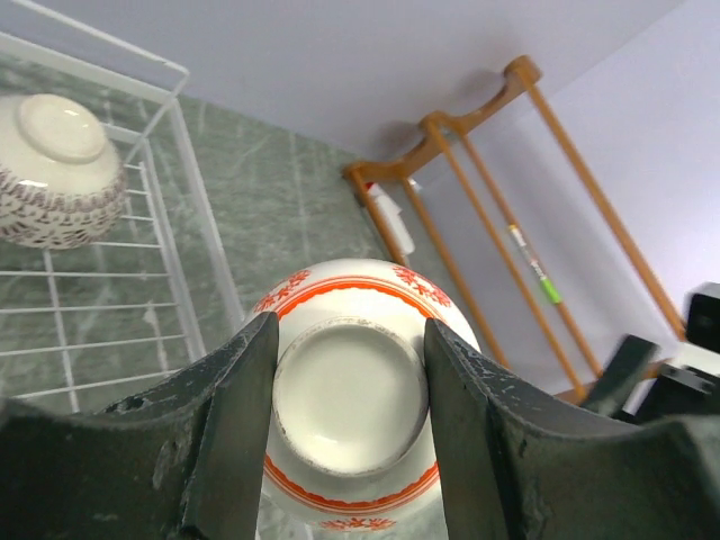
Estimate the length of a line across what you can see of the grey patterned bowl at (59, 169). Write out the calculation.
Real size ≈ 9.8 cm
Opposite edges: (63, 97), (63, 249)
Size in pixels = 249 - 97 = 152 px
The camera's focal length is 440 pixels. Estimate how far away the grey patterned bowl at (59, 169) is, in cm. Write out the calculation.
Distance from the camera = focal length × real size / size in pixels = 440 × 9.8 / 152 = 28.4 cm
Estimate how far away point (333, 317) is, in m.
0.13
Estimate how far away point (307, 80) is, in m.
0.59
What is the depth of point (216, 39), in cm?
48.0
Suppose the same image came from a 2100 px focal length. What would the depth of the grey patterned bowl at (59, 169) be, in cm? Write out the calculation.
Distance from the camera = focal length × real size / size in pixels = 2100 × 9.8 / 152 = 135.4 cm
